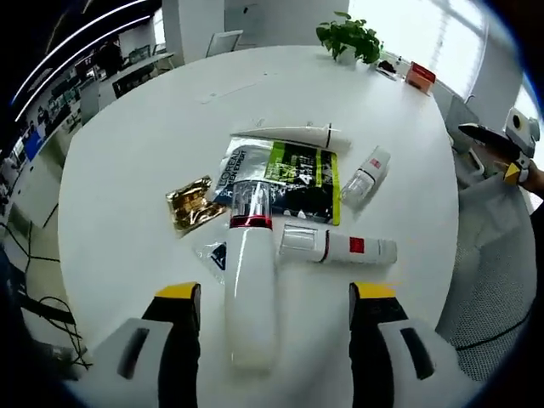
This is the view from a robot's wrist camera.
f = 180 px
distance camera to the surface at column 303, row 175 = 0.226 meters
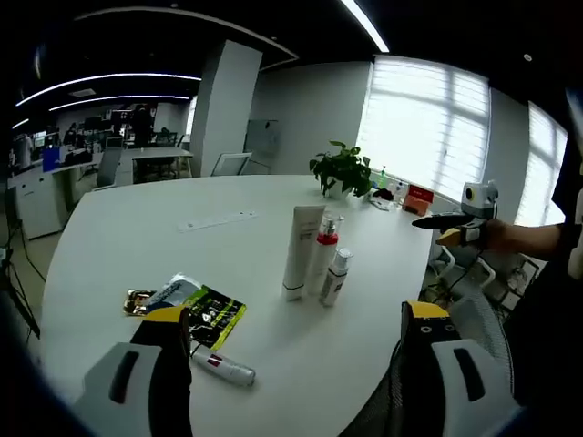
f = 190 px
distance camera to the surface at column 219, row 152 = 2.704 meters
